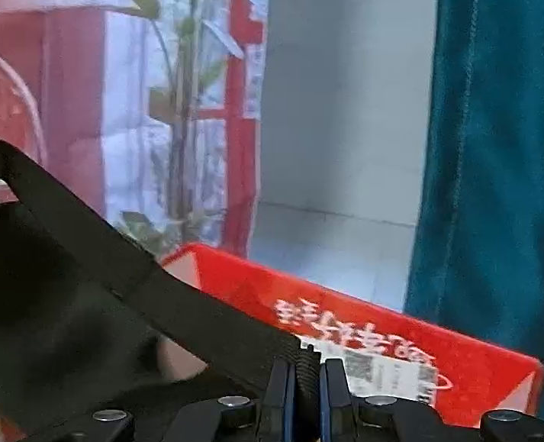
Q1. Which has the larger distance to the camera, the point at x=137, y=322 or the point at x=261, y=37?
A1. the point at x=261, y=37

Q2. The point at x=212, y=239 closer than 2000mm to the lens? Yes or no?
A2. yes

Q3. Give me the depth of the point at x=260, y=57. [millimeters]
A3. 1077mm

